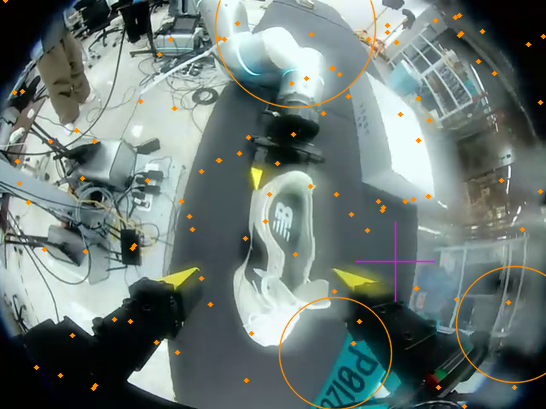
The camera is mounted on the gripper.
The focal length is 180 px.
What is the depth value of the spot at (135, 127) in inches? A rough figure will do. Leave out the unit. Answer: 38
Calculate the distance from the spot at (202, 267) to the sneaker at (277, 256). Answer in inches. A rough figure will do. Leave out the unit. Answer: 6
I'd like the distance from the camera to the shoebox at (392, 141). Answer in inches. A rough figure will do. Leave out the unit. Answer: 13
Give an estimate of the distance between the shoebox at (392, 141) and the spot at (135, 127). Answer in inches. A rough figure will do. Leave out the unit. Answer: 58
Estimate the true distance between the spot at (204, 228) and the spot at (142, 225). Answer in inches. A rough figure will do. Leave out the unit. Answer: 30
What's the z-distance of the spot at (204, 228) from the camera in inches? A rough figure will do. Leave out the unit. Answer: 12
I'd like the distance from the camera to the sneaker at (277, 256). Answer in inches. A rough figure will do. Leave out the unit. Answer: 9
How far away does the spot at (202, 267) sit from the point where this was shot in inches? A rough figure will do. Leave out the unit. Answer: 11
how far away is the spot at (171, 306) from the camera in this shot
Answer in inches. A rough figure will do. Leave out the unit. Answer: 3
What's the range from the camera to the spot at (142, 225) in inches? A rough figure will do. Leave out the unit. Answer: 31
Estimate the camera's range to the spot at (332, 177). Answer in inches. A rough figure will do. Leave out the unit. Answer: 15
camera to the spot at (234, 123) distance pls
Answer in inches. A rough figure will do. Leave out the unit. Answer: 14
